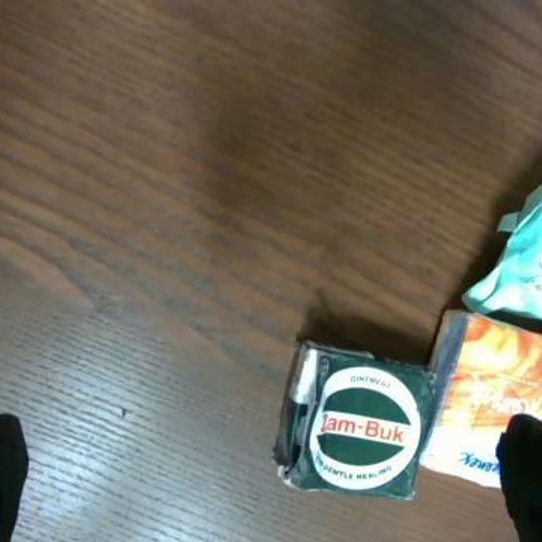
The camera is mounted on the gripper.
The true width of the green Zam-Buk box is 6.3 cm.
The estimated depth of the green Zam-Buk box from the camera is 21.4 cm.
